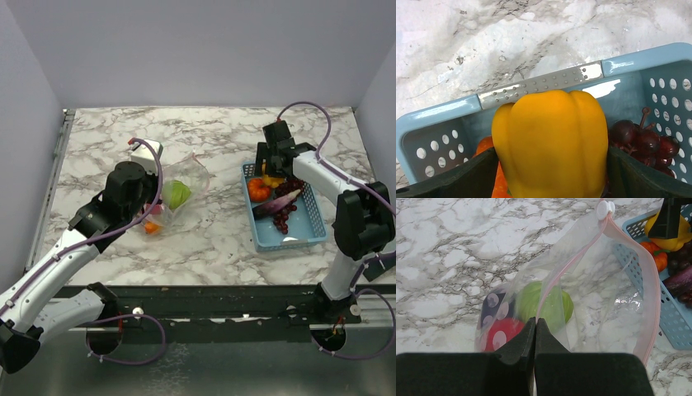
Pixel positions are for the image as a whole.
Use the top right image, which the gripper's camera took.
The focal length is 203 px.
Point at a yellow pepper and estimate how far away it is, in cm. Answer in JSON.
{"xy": [551, 150], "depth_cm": 11.4}
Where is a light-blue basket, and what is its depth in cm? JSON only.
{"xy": [540, 85], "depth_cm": 12.5}
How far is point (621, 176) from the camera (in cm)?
12.1
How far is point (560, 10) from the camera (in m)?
0.191
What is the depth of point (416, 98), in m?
0.205
